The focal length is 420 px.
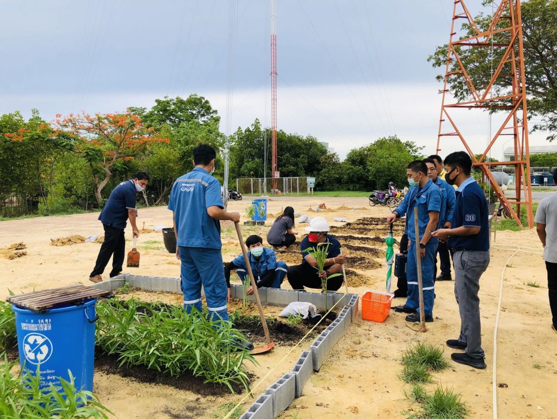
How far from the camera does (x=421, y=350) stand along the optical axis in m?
3.56

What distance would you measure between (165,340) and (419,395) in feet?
6.39

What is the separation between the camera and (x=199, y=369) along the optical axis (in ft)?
10.4

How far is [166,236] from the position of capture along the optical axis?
8.78m

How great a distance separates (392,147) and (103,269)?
38.7 metres

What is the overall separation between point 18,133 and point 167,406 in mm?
18727

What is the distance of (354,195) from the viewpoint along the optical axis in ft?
106

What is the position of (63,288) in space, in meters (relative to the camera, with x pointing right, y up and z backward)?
(-1.56, -0.57, -3.02)

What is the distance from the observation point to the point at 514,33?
39.6 feet

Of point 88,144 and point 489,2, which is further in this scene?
point 88,144

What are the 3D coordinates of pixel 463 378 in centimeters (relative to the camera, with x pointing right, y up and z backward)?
(148, -135, -333)

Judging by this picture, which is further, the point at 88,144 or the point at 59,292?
the point at 88,144

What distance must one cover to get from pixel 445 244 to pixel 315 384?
3.64m

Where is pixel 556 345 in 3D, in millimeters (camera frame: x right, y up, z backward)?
(2707, -1323, -4043)

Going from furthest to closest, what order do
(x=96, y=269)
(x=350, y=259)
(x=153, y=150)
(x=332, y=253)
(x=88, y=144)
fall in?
(x=153, y=150) → (x=88, y=144) → (x=350, y=259) → (x=96, y=269) → (x=332, y=253)

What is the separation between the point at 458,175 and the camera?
12.1 feet

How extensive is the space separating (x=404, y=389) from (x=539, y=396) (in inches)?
38.5

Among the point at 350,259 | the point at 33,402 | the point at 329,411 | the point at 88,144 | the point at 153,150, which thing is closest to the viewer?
the point at 33,402

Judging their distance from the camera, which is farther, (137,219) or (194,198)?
(137,219)

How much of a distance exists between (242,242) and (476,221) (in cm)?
201

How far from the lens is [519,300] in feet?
18.1

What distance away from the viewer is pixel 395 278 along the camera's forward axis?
273 inches

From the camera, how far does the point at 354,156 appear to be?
128 ft
